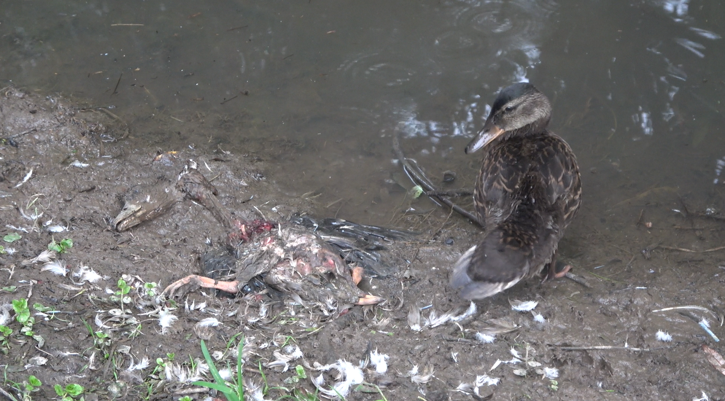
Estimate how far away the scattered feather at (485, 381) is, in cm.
288.7
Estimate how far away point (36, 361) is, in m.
2.504
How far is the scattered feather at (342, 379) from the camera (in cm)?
276.2
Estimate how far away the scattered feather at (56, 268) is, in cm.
314.5
